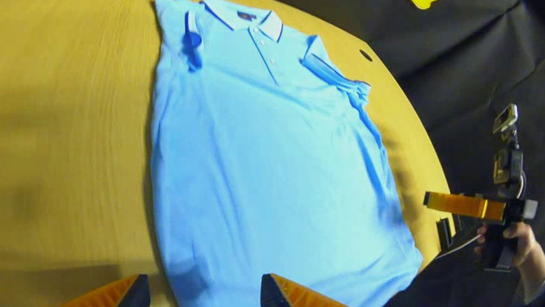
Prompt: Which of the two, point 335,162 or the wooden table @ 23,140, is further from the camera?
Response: point 335,162

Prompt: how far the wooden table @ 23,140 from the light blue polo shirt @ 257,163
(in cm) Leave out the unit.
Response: 22.0

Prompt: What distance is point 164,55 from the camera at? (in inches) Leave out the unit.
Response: 9.7

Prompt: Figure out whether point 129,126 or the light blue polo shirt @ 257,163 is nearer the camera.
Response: point 129,126

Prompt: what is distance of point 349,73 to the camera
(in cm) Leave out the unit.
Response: 52.9

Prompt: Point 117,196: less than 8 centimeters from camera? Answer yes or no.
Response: No.

